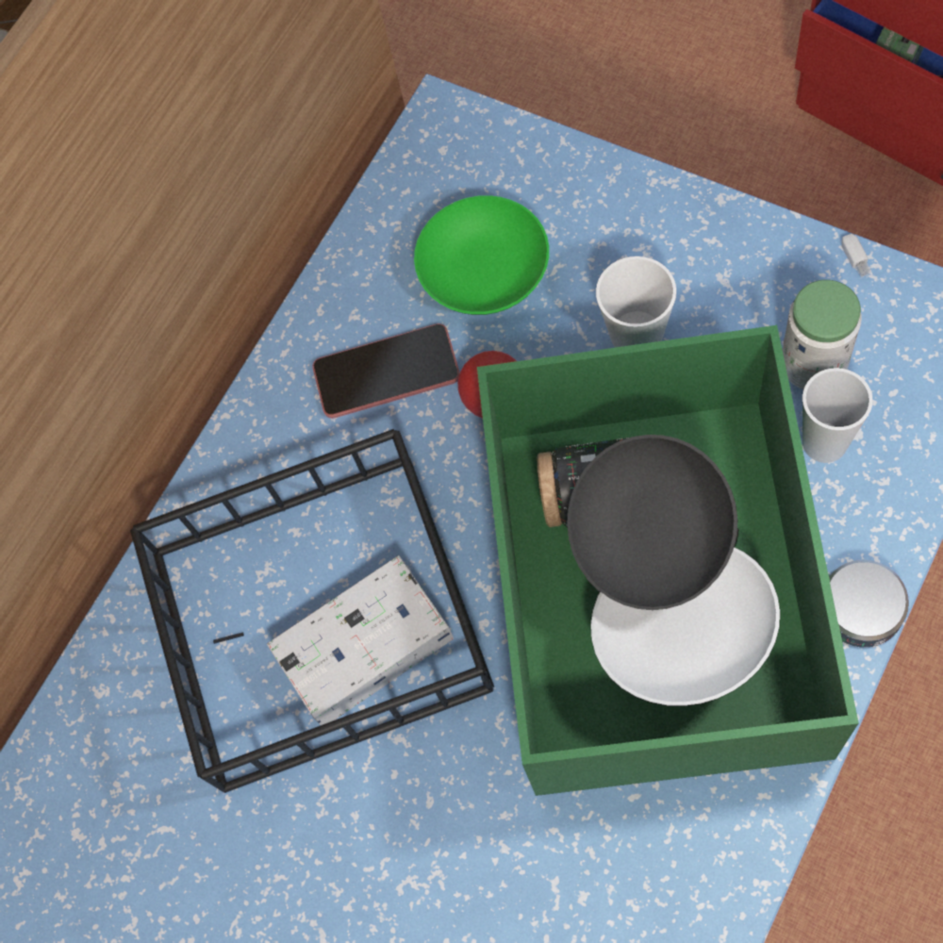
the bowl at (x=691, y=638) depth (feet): 5
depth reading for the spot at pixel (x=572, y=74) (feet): 9
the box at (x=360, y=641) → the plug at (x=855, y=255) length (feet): 2
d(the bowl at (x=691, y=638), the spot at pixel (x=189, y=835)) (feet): 2
